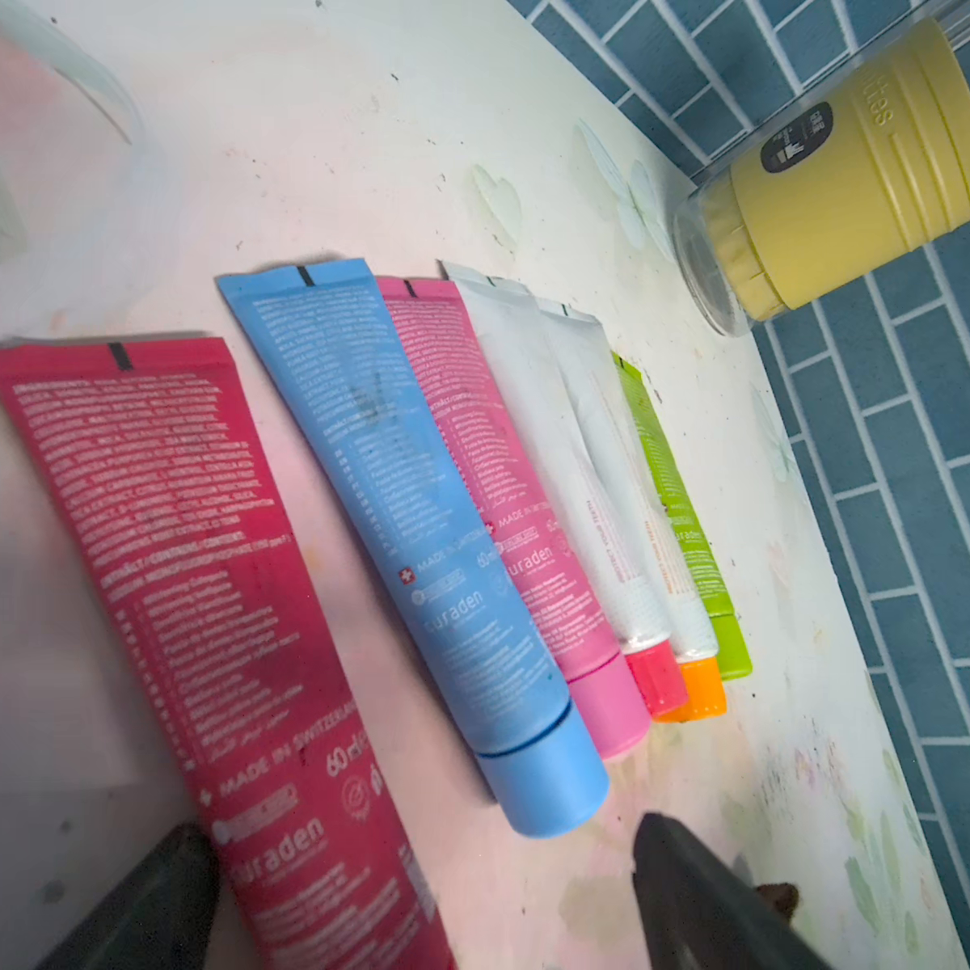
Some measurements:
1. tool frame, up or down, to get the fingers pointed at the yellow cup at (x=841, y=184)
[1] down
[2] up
2
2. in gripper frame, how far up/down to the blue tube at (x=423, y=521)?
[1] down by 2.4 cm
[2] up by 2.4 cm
2
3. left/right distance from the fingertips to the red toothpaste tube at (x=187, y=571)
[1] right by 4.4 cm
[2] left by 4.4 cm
2
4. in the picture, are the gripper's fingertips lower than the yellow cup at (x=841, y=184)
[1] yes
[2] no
1
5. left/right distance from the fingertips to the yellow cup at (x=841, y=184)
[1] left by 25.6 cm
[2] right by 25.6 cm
2
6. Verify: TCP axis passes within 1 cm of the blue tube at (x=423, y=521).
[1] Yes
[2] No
2
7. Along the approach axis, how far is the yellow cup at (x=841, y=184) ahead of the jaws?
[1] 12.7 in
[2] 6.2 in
1
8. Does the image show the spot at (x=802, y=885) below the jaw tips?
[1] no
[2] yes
2
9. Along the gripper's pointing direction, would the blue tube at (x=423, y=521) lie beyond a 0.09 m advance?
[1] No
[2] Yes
1
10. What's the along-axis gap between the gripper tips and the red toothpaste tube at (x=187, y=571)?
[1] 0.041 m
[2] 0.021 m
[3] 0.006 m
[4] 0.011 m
2
